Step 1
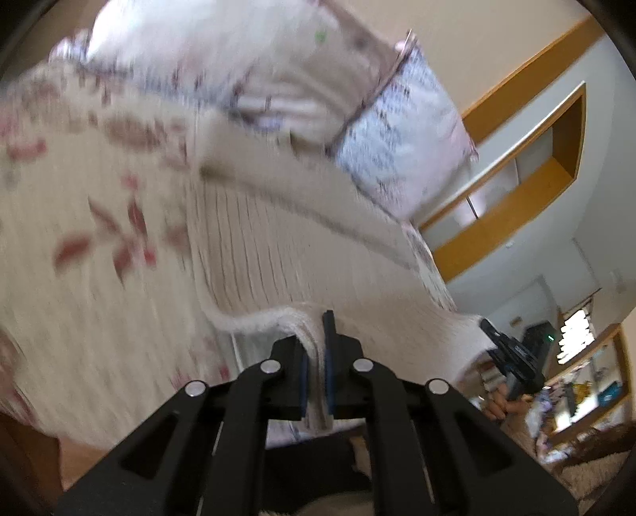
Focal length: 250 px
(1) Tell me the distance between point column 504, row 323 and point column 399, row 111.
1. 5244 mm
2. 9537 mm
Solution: 1
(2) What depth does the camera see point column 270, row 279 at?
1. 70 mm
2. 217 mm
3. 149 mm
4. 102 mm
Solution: 2
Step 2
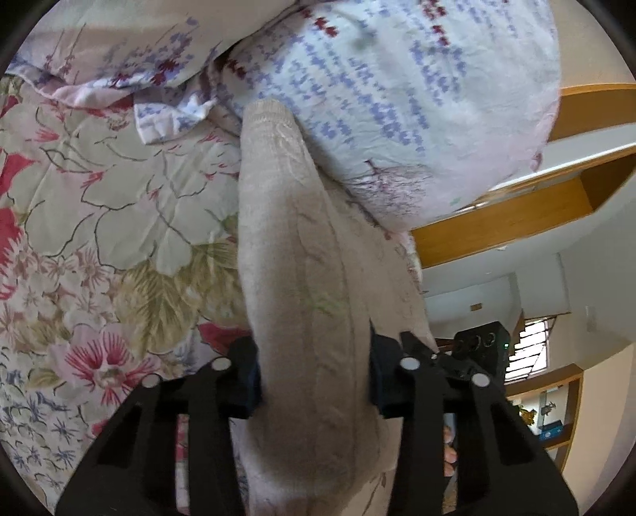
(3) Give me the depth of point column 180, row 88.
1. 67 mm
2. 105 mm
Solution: 2
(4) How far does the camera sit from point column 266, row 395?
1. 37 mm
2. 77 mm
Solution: 2
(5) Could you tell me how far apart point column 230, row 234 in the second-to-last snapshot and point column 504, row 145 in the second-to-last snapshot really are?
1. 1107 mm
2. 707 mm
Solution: 1
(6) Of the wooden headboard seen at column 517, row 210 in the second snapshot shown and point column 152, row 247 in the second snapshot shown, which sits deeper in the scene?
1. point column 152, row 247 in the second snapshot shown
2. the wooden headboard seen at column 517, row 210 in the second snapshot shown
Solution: 2
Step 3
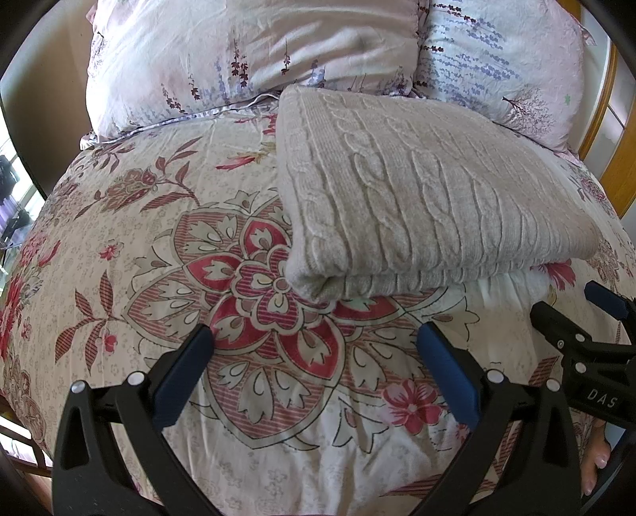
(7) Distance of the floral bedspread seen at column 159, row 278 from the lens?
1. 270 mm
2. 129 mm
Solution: 2
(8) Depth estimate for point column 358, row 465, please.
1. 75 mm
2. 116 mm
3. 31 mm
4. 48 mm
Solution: 1
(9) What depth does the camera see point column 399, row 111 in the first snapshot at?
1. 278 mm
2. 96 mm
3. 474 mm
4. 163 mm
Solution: 3
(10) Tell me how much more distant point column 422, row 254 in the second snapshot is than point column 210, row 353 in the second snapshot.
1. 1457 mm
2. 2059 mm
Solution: 1
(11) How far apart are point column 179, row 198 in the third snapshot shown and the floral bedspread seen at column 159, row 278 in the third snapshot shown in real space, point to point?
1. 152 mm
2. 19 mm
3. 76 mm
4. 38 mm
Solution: 3
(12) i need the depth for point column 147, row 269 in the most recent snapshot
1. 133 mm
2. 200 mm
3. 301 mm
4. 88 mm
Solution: 1
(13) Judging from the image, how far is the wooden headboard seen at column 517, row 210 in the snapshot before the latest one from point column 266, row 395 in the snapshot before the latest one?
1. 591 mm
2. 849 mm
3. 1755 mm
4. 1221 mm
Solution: 3
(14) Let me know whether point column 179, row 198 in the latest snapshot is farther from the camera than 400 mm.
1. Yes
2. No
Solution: 2
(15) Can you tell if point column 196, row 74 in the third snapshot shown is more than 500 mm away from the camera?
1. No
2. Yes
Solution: 1
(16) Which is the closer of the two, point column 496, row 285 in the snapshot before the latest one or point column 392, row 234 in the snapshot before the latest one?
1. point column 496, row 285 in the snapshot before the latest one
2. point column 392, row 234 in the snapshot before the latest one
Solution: 2
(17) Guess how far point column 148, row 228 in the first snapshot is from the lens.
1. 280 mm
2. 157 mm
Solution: 2
